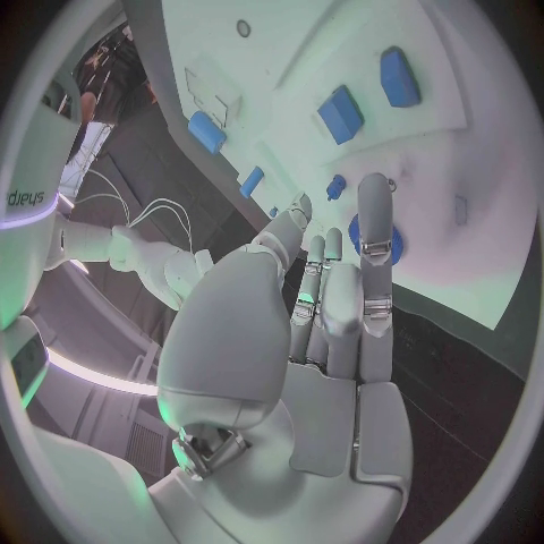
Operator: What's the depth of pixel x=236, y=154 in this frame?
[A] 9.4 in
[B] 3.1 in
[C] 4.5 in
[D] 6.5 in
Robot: A
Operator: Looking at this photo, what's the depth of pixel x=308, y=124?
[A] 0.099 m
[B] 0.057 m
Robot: A
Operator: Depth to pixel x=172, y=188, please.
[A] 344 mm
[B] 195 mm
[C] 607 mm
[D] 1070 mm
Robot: D
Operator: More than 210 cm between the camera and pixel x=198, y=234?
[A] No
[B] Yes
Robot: A
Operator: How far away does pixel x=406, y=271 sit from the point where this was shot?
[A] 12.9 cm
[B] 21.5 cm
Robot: A
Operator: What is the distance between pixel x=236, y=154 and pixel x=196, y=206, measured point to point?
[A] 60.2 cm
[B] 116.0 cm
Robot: B
